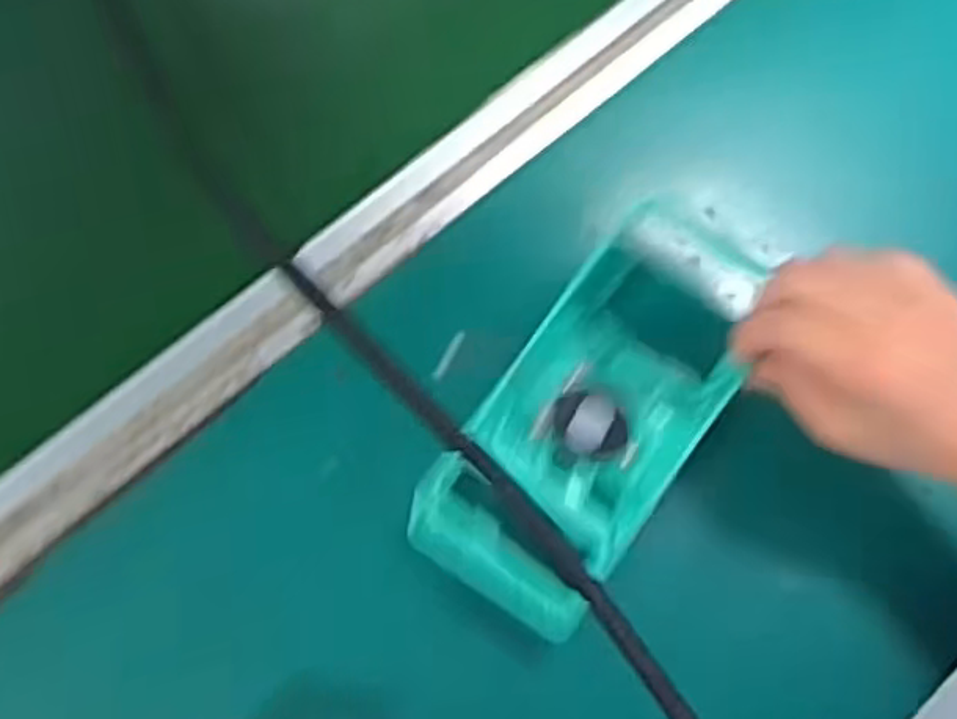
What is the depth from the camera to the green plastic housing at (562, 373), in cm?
43.7
